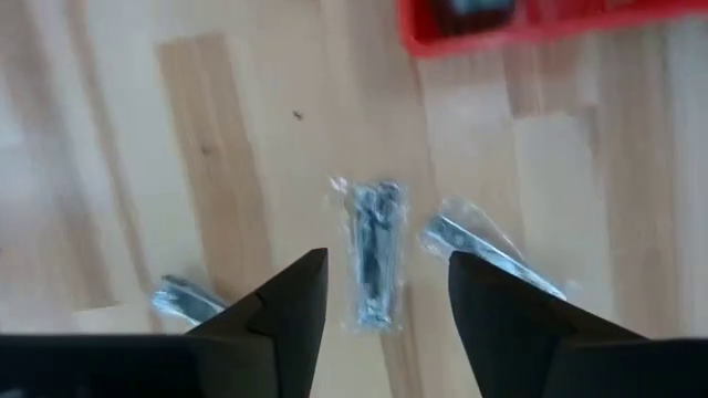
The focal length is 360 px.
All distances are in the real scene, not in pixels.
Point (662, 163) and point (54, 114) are 328 millimeters apart.
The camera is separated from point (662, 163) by 186 millimeters.
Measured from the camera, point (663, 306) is 196 millimeters away.
